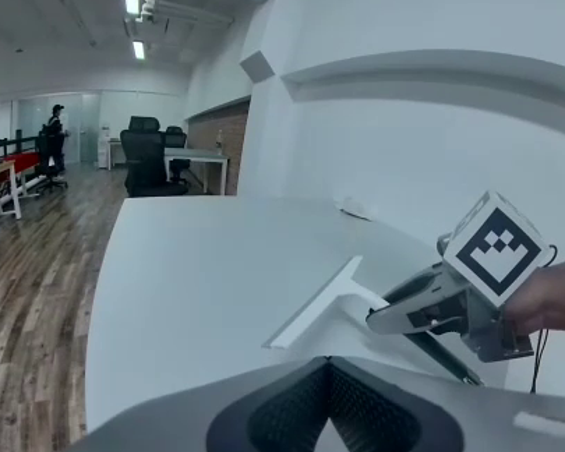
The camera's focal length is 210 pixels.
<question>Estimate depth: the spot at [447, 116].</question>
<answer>Roughly 26.1 inches from the viewpoint.</answer>
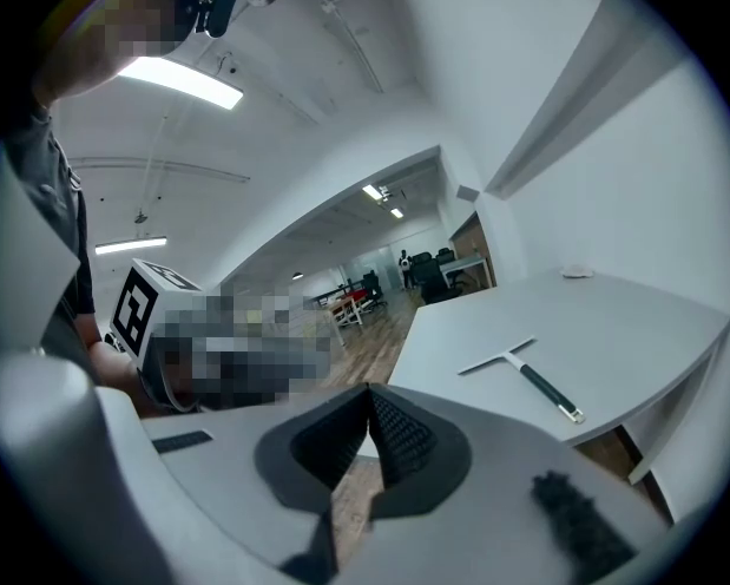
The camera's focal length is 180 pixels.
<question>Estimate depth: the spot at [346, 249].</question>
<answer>Roughly 213.5 inches from the viewpoint.</answer>
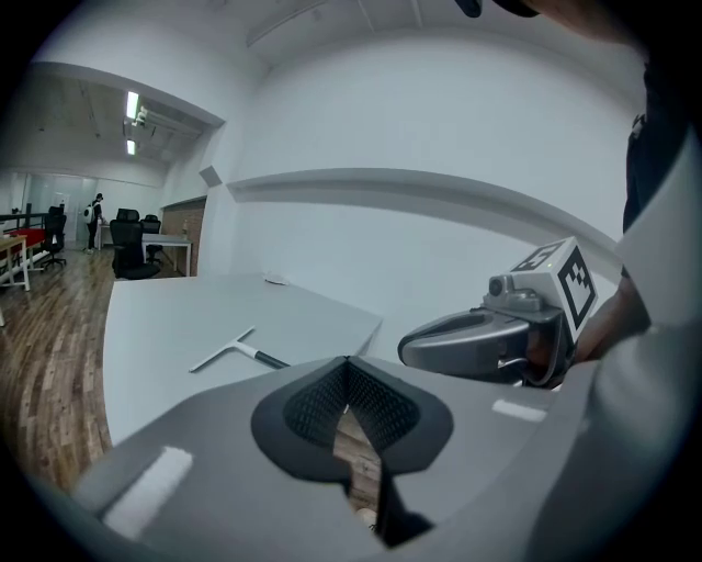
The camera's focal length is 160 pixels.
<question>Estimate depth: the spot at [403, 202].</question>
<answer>Roughly 33.1 inches from the viewpoint.</answer>
